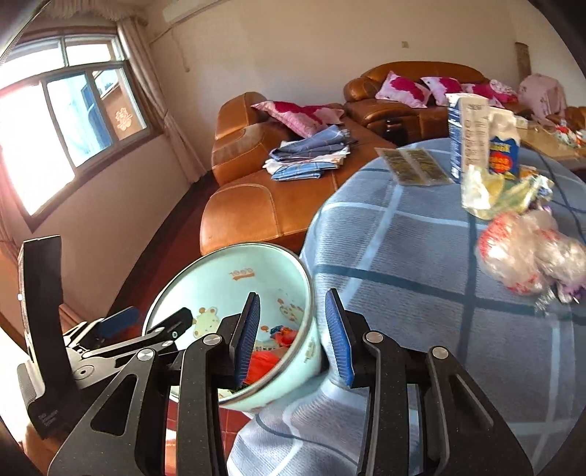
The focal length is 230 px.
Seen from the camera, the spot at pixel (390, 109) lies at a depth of 143.1 cm.
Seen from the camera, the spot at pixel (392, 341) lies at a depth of 7.4 cm.
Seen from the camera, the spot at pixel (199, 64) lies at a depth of 184.1 cm.
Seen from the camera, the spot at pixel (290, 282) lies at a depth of 29.4 cm.
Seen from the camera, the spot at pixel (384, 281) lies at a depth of 17.6 cm.
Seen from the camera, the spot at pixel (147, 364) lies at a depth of 6.0 cm.
